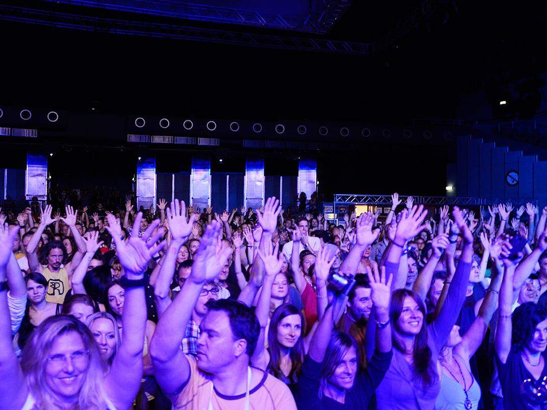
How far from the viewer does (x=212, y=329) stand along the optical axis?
1870 millimetres

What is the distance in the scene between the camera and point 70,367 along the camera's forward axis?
5.47ft

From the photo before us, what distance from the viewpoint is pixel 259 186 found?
2017 centimetres

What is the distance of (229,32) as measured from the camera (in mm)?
13360

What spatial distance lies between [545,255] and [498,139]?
1389 centimetres

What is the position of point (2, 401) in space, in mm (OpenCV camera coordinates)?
(-795, 576, 1554)

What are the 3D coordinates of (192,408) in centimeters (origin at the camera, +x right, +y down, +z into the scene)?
(-28, 70, 181)

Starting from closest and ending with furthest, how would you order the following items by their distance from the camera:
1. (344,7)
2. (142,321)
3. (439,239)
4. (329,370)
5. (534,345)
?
(142,321)
(329,370)
(534,345)
(439,239)
(344,7)

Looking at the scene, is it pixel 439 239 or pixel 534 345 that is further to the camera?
pixel 439 239

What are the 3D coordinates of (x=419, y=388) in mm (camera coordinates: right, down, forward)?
(654, 826, 2390)

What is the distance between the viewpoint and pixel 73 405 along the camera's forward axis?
1681 mm

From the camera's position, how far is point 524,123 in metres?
17.7

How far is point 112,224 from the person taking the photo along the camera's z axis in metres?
2.26

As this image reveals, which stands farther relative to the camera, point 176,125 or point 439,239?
point 176,125

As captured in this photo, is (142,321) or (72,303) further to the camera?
(72,303)

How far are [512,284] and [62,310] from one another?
7.91ft

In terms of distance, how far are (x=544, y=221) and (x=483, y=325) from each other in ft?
9.41

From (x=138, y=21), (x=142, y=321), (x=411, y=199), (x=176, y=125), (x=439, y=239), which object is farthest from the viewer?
(x=176, y=125)

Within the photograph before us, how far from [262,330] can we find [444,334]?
906 millimetres

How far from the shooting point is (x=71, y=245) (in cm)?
617

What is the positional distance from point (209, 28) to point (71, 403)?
46.5 ft

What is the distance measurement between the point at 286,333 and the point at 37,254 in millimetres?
3239

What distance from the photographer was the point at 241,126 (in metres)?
16.3
